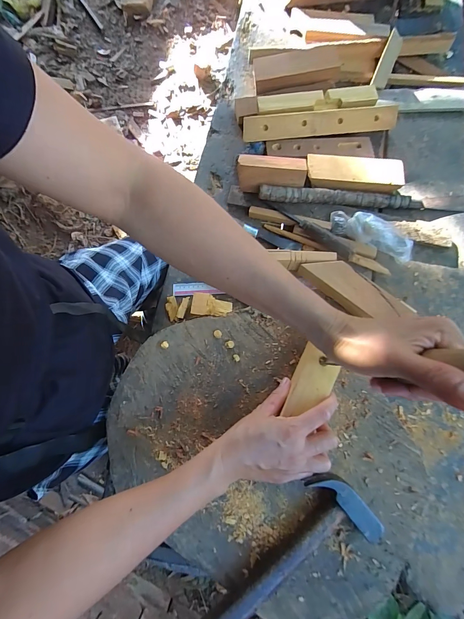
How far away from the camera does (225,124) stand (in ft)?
2.547

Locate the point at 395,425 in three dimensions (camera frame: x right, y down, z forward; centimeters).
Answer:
(21.5, 15.3, 38.9)

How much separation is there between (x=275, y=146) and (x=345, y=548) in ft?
2.506

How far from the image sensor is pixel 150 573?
3.397 ft

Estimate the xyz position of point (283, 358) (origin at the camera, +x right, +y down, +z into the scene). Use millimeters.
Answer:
(73, 69, 416)

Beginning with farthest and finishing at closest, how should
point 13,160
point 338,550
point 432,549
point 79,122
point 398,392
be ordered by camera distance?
point 432,549
point 338,550
point 398,392
point 79,122
point 13,160

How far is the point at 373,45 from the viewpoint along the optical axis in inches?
29.71

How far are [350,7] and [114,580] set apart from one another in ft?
4.429

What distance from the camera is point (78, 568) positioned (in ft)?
0.781

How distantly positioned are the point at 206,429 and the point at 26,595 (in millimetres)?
219

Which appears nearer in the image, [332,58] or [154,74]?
[332,58]

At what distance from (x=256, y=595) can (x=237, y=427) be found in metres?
0.184

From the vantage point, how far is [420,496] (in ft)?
1.208

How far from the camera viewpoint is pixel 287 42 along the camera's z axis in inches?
32.70

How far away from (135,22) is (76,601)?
2401mm

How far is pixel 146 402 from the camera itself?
405 mm

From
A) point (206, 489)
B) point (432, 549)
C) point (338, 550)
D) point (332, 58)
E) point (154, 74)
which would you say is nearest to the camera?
point (206, 489)

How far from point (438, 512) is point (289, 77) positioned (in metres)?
1.006

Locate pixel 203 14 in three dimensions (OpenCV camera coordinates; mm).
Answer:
(-159, -1661, 1670)

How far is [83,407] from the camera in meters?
0.346

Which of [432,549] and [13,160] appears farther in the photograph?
[432,549]

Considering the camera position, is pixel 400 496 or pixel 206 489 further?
pixel 400 496

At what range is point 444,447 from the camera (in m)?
0.564
